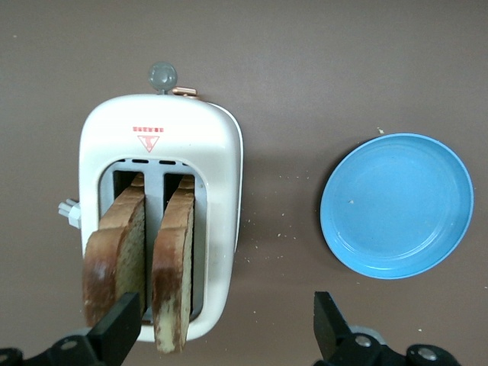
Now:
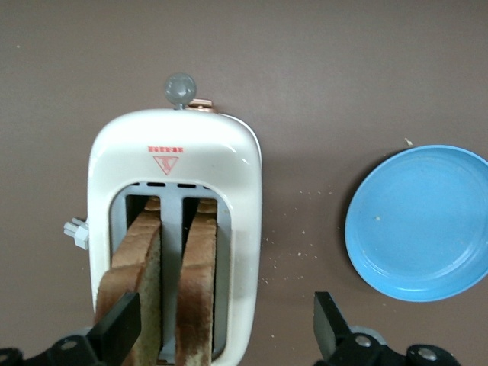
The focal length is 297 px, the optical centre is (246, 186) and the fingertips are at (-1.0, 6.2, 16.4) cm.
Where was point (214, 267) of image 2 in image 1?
[191, 235]
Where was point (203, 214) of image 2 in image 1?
[183, 190]
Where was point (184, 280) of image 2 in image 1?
[160, 238]
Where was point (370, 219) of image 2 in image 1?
[344, 203]
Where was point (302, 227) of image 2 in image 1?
[281, 210]
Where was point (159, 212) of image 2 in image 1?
[143, 186]
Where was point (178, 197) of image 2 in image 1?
[159, 172]
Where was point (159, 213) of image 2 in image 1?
[143, 188]
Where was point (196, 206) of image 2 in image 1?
[177, 183]
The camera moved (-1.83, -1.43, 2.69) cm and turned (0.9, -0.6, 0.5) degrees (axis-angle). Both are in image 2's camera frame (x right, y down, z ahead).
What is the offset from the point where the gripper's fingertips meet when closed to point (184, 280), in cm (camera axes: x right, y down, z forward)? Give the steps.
Same point in image 1: (160, 238)
Lens distortion: small
With the camera's turn undone = (160, 238) rotated by (-0.9, 0.6, -0.5) degrees = (164, 243)
Parallax in y = 243 - 280 = -37 px
Pixels from centre = 243 - 186 = 57 px
Depth = (focal length · move down - pixels from centre · move ahead) / parallax = (297 · (-1.43) - 57 · 2.69) / (-37) = (-424.71 - 153.33) / (-37) = -578.04 / (-37) = 15.6 cm
Right of the camera = (x - centre x) · depth / focal length = (184 - 246) · 15.6 / 297 = -3.3 cm
Down from the camera = (y - centre y) · depth / focal length = (280 - 186) · 15.6 / 297 = 4.9 cm
From the fingertips = (right, down, depth) - fingertips = (-3.3, 4.9, 15.6) - (-1.0, 6.2, 16.4) = (-2.3, -1.3, -0.8) cm
Between the fingers? maybe
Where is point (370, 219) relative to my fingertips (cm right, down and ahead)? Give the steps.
Same point in image 1: (344, 203)
Lens distortion: small
With the camera's turn undone = (344, 203) rotated by (-0.9, 0.6, -0.5) degrees = (348, 207)
Parallax in x = 348 - 370 = -22 px
Pixels from centre = 348 - 246 = 102 px
Depth = (focal length · move right - pixels from centre · move ahead) / parallax = (297 · (-1.83) - 102 · 2.69) / (-22) = (-543.51 - 274.38) / (-22) = -817.89 / (-22) = 37.2 cm
Right of the camera = (x - centre x) · depth / focal length = (370 - 246) · 37.2 / 297 = 15.5 cm
Down from the camera = (y - centre y) · depth / focal length = (219 - 186) · 37.2 / 297 = 4.1 cm
From the fingertips = (right, down, depth) - fingertips = (15.5, 4.1, 37.2) - (-1.0, 6.2, 16.4) = (16.5, -2.1, 20.8) cm
Between the fingers? no
